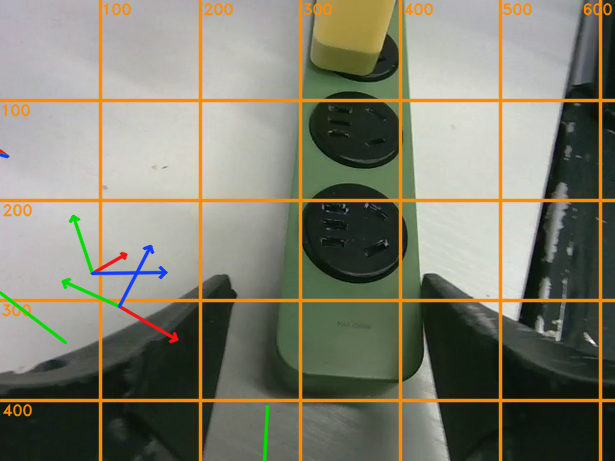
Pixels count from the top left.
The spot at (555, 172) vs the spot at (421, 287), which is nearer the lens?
The spot at (421, 287), I think.

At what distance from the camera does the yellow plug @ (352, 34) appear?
The camera is 15.4 centimetres from the yellow plug @ (352, 34).

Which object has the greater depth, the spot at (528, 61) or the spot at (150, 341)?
It's the spot at (528, 61).

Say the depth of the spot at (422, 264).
The camera is 16.9 centimetres from the spot at (422, 264).

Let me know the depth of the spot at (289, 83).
Close to 20.9 centimetres.

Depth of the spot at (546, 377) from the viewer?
Roughly 6.3 centimetres from the viewpoint.

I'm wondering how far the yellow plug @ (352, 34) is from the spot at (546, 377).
Just about 13.4 centimetres.

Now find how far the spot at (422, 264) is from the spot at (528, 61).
My estimate is 15.8 centimetres.

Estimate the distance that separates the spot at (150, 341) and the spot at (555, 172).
About 20.2 centimetres, straight-line.

